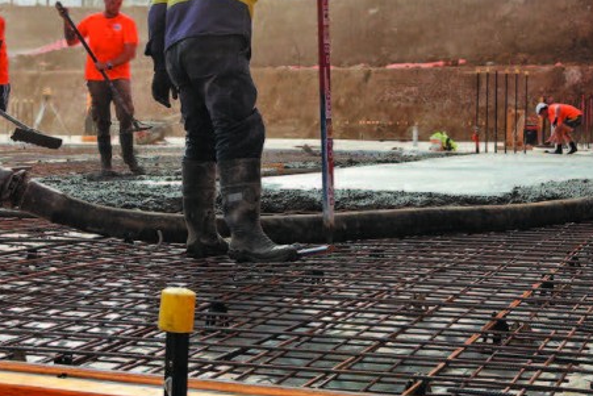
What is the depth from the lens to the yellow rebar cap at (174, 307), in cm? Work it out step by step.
Edges: (177, 287), (177, 333)
Real size parallel to the image plane ~ 7.7 cm
Apparent size = 333 - 287 = 46 px
Focal length ~ 1030 px
Distance = focal length * real size / apparent size = 1030 * 7.7 / 46 = 172.4 cm
